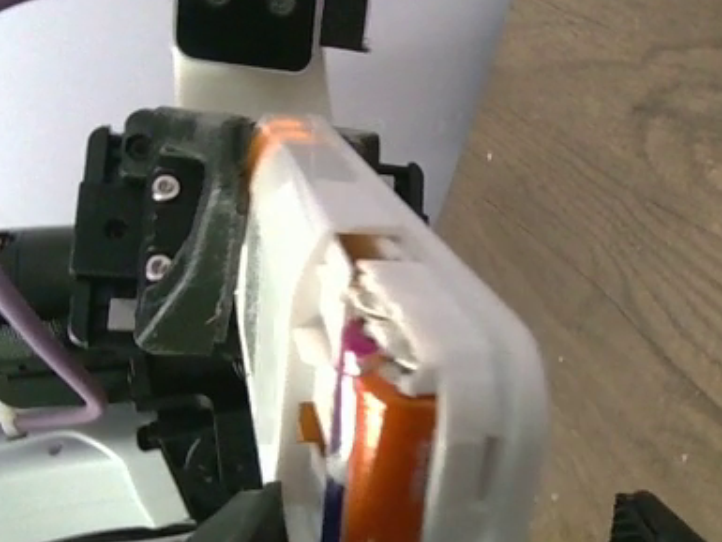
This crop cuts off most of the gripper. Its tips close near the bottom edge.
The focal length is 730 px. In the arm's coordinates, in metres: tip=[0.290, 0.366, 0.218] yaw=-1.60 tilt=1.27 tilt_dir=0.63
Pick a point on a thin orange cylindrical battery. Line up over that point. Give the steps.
Thin orange cylindrical battery: at (392, 422)
Going straight down, the gripper lands at: (462, 535)
Gap right in the picture ~ 0.032 m (measured in the arm's xy plane; from this camera angle, the point appears left of the landing spot)
Gap up in the picture ~ 0.007 m
Picture right, in the arm's axes = (cos(yaw), sin(yaw)) = (cos(-1.60), sin(-1.60)) = (-0.029, -1.000)
Picture up, in the arm's axes = (-sin(yaw), cos(yaw)) = (1.000, -0.029)
Move = gap right * picture right + gap up * picture up = 0.032 * (-0.029, -1.000) + 0.007 * (1.000, -0.029) = (0.006, -0.032) m
Goal = tip + move = (0.290, 0.366) + (0.006, -0.032) = (0.296, 0.334) m
Length of the move = sqrt(0.006**2 + (-0.032)**2) = 0.033 m
Lined up before the move (within 0.02 m)? 0.033 >= 0.02, so no
